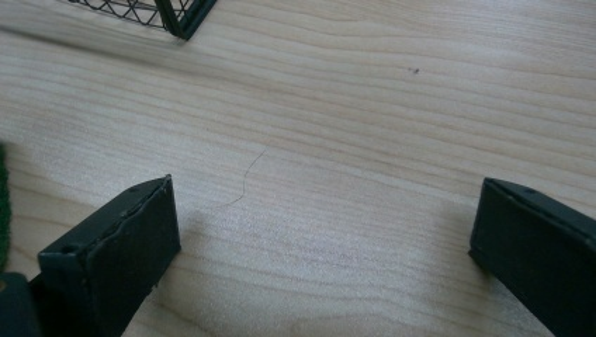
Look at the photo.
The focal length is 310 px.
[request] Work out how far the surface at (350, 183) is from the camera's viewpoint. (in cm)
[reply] 10.4 centimeters
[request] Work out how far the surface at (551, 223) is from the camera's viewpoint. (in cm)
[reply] 6.1 centimeters
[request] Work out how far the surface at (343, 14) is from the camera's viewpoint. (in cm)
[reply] 14.2 centimeters
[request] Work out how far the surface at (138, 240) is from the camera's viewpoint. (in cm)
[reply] 6.5 centimeters
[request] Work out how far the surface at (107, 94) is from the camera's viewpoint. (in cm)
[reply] 12.2 centimeters
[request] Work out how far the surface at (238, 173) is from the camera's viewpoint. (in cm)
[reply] 10.6 centimeters
